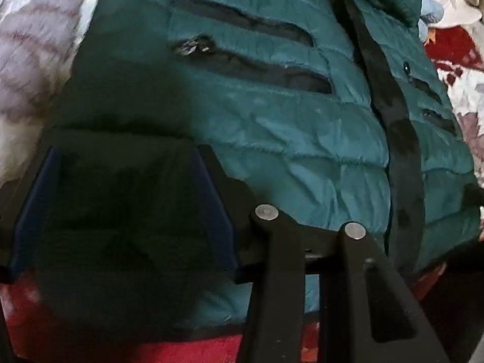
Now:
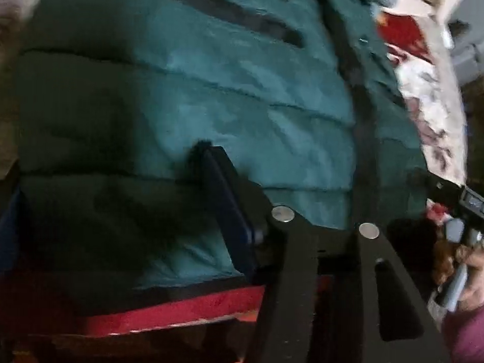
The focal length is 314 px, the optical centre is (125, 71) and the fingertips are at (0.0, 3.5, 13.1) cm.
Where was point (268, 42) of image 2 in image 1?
[289, 95]
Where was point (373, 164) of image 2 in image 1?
[418, 200]
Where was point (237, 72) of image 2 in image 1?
[255, 130]
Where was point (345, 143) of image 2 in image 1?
[377, 184]
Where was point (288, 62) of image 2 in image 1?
[310, 113]
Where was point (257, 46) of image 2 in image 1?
[277, 101]
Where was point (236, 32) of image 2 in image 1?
[255, 91]
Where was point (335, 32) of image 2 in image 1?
[369, 69]
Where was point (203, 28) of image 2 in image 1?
[221, 91]
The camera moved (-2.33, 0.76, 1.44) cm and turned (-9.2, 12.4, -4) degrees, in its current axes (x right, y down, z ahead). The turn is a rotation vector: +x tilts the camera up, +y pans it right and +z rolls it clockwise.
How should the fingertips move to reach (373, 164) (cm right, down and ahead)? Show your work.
Same point in image 1: (418, 200)
Lens distortion: too large to triangulate
Depth ≈ 19.2 cm
Right of the camera ≈ 20.5 cm
Down from the camera ≈ 7.7 cm
From the fingertips = (right, down, depth) - fingertips = (20.5, 7.7, 19.2) - (0.0, 3.5, 13.1) = (20.5, 4.2, 6.1) cm
If I closed now, would that point be between the fingertips? no
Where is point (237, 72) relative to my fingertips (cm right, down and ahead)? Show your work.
Same point in image 1: (255, 130)
Lens distortion: significant, but it mostly cancels in the depth
Without the rotation = (255, 130) rotated by (9.2, -12.4, 4) degrees = (177, 83)
Shift in x = 177 - 237 = -60 px
Pixels from centre = 177 - 125 = 52 px
Depth = (focal length × move right - pixels from centre × move ahead) / shift = (314 × (-2.33) - 52 × 1.44) / (-60) = (-731.62 - 74.88) / (-60) = -806.5 / (-60) = 13.4 cm
Right of the camera ≈ 5.0 cm
Down from the camera ≈ 0.0 cm
From the fingertips = (right, down, depth) - fingertips = (5.0, 0.0, 13.4) - (0.0, 3.5, 13.1) = (5.0, -3.5, 0.3) cm
If I closed now, would that point be between the fingertips? no
